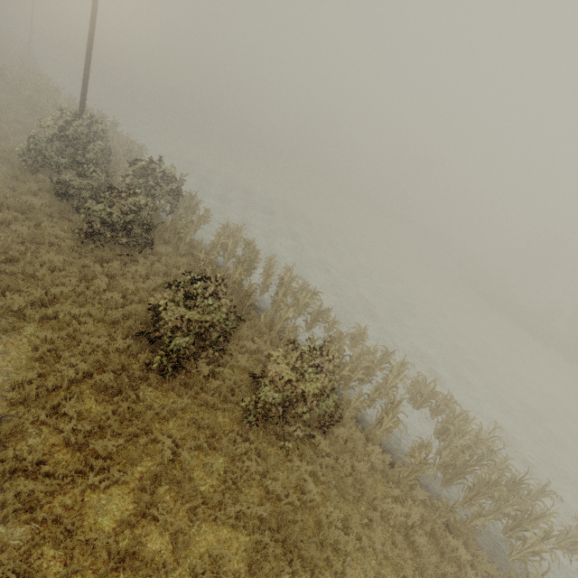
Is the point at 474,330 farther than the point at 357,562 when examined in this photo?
Yes

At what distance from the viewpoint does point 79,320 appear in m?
8.99

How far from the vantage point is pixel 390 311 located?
68.6 ft

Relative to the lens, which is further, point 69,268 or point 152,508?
point 69,268

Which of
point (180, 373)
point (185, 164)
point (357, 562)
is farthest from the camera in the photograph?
point (185, 164)

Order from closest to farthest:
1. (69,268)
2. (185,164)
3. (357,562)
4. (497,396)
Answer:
(357,562) < (69,268) < (497,396) < (185,164)

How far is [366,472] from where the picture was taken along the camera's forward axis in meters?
8.46

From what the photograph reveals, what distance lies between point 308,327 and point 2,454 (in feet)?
34.2

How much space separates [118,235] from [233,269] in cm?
470

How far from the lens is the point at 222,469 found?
7.15m

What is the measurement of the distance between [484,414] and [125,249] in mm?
19026

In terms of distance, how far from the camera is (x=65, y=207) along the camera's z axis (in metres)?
12.9

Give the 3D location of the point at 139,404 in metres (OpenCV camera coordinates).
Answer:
(-3.94, 3.04, 7.62)

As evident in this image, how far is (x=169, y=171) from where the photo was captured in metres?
15.1

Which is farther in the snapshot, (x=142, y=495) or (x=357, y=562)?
(x=357, y=562)

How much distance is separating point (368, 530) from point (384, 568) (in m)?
0.80

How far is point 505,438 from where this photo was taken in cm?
1373

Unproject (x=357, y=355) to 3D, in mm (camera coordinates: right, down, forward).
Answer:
(2722, 2650, 11539)
